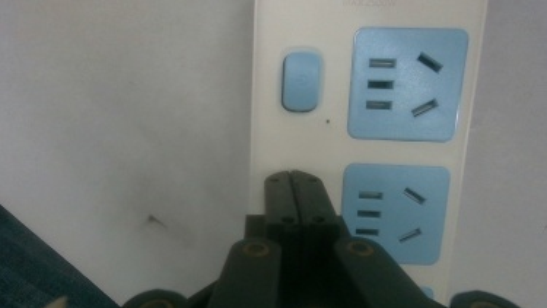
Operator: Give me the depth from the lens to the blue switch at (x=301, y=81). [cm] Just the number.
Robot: 10.0
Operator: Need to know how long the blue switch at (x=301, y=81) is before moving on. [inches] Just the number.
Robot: 0.7
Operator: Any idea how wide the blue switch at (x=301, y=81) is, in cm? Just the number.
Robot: 1.2
